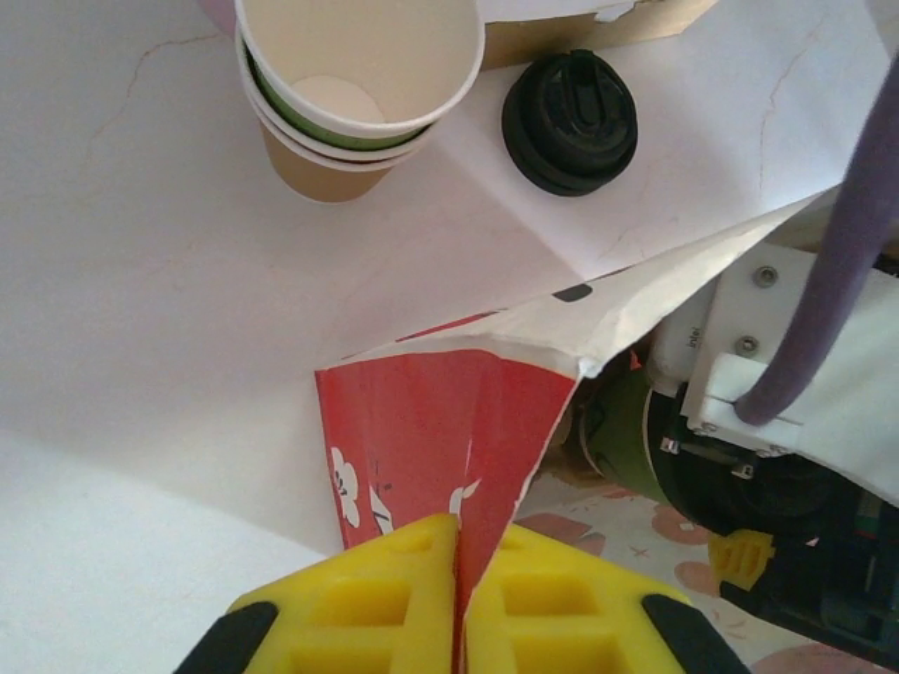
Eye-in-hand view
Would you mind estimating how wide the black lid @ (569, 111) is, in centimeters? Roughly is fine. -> 8 cm
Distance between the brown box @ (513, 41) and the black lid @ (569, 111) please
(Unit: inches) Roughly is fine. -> 2 in
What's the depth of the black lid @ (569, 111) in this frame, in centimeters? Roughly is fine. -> 33 cm
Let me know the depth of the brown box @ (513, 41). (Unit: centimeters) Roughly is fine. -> 32 cm
